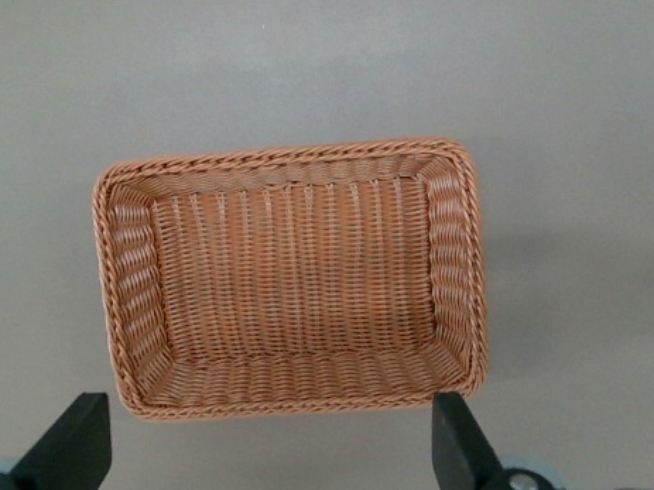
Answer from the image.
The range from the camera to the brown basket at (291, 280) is 54.8 centimeters.
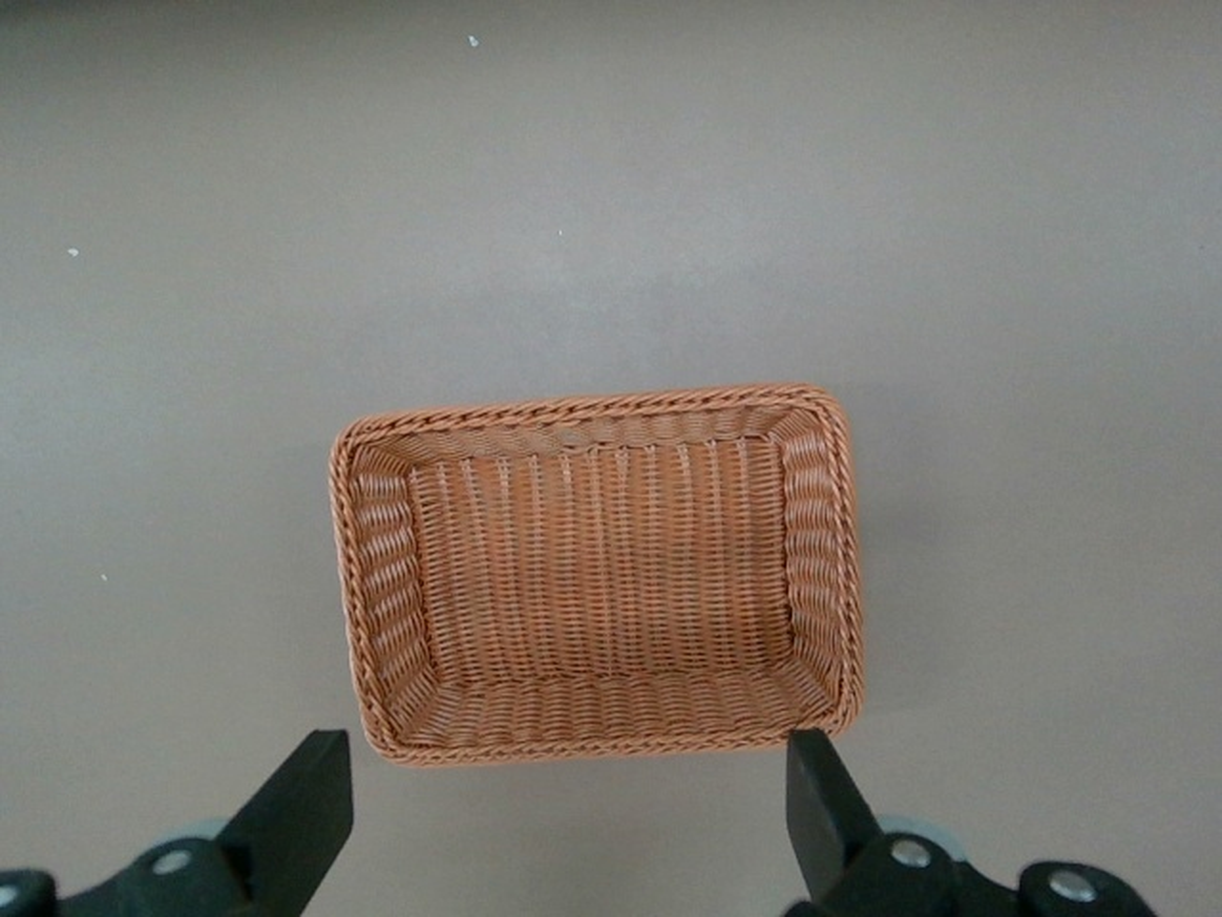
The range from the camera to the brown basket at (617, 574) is 54.6 centimeters.
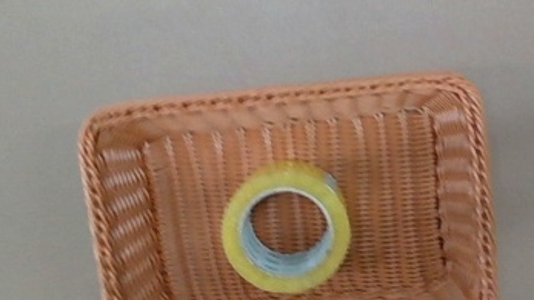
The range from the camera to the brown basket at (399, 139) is 56.4 centimeters.
